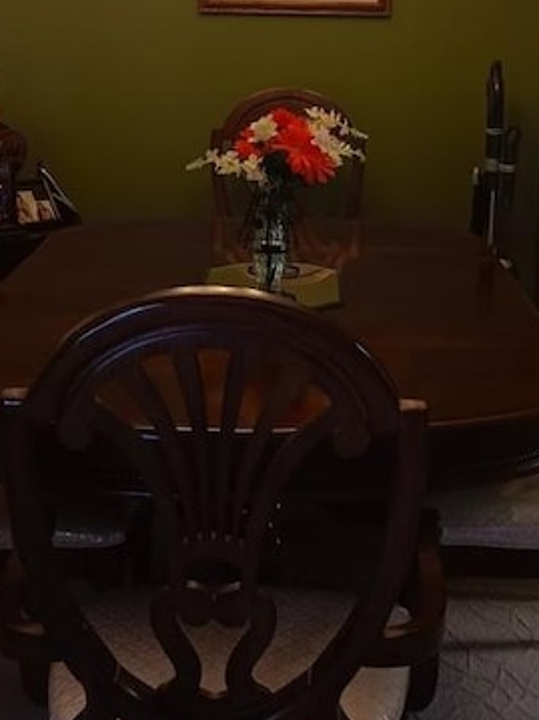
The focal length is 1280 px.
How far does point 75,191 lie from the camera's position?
4.10 m

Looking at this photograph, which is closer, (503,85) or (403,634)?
(403,634)

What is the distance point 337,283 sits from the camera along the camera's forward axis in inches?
103

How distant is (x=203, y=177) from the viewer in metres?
4.11

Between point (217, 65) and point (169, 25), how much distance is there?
0.19 m

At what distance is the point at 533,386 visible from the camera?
2.03 metres

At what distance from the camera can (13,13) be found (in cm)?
395

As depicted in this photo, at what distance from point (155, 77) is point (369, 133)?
2.29ft

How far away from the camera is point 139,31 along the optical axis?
395cm

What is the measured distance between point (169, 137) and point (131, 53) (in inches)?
11.3

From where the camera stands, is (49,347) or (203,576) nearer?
(203,576)

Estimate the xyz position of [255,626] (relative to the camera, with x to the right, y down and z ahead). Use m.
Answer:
(-0.01, 0.30, 1.49)

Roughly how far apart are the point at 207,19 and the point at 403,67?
2.08 ft

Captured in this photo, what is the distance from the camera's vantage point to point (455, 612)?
2789 mm

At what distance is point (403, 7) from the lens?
390 centimetres

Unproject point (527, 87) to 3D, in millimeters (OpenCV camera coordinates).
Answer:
(823, -868, 3979)

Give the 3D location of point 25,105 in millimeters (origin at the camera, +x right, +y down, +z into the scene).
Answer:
(-770, -805, 4023)

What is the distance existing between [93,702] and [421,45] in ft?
9.30

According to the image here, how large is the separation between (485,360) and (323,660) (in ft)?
2.56

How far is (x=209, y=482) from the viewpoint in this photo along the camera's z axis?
4.77 ft

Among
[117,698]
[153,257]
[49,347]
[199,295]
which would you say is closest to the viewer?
[199,295]

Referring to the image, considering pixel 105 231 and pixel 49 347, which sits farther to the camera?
pixel 105 231

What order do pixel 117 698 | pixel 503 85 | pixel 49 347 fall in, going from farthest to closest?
pixel 503 85
pixel 49 347
pixel 117 698
